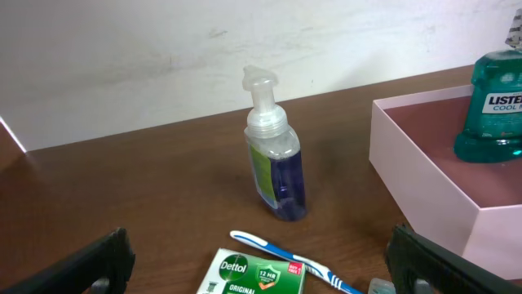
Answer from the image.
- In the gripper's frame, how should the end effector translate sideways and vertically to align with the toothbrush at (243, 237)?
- 20 mm left; 148 mm down
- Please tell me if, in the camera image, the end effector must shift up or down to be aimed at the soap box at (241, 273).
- down
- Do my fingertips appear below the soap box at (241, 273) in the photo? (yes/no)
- no
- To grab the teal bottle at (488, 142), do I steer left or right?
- right
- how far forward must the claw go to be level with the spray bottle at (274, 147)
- 166 mm
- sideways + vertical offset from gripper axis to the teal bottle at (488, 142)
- 278 mm right; 64 mm down
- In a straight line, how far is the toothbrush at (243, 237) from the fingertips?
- 213 mm
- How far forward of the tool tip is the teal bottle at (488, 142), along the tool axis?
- 222 mm
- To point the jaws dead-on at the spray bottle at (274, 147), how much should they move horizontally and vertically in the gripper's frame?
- 13 mm right; 43 mm down
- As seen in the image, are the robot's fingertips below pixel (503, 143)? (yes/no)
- yes
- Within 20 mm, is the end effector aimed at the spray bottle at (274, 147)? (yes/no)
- no
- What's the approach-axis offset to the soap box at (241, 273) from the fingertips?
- 91 mm
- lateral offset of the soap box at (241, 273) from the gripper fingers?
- 17 mm left
